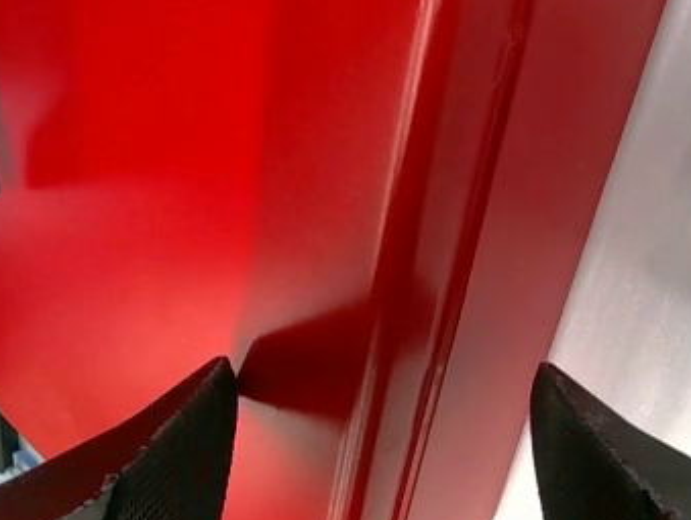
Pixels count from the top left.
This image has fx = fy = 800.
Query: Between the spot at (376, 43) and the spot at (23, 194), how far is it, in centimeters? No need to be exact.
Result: Around 12 cm.
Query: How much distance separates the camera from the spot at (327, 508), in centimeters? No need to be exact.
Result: I'd estimate 14 cm.
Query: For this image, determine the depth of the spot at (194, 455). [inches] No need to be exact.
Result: I'd say 5 in.
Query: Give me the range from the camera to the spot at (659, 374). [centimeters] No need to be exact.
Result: The camera is 17 cm from the spot at (659, 374).
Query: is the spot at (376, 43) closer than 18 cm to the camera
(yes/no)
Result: Yes
